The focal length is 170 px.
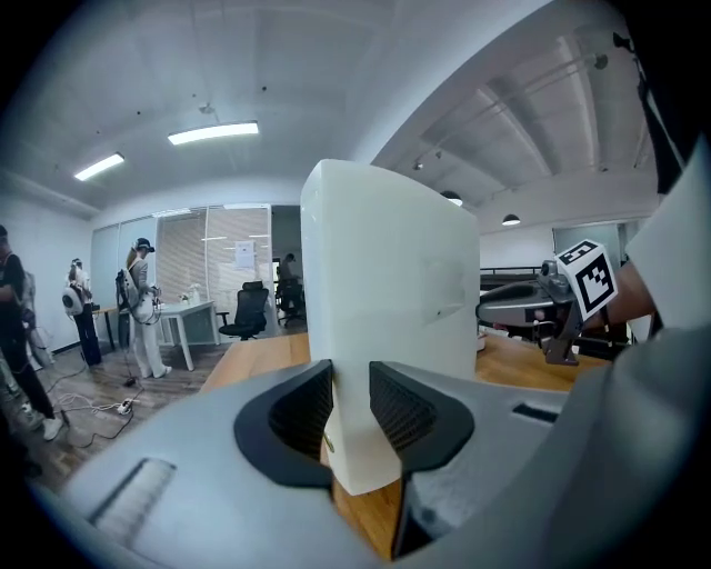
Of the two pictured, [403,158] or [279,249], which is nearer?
[403,158]

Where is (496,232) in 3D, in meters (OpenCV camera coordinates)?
(5.015, -1.717, 4.748)

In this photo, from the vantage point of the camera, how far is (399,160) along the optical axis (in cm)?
312.6

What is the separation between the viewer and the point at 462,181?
148.17 inches

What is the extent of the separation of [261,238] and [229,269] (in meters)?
0.731

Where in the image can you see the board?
(389, 277)

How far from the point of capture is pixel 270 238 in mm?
2574

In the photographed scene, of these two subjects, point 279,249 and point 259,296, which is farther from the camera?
point 279,249

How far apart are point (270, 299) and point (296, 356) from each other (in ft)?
7.914

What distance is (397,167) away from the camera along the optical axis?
11.036 feet

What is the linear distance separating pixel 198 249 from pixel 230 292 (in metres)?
0.918

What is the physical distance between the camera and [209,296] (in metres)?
2.217

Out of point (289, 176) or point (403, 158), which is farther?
point (403, 158)

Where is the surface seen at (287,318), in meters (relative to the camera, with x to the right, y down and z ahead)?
(-1.505, 0.839, 3.600)

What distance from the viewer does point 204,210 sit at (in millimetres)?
2129

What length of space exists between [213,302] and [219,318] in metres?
0.273

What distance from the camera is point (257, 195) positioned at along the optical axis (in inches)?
96.81

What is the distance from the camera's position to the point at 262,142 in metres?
2.229
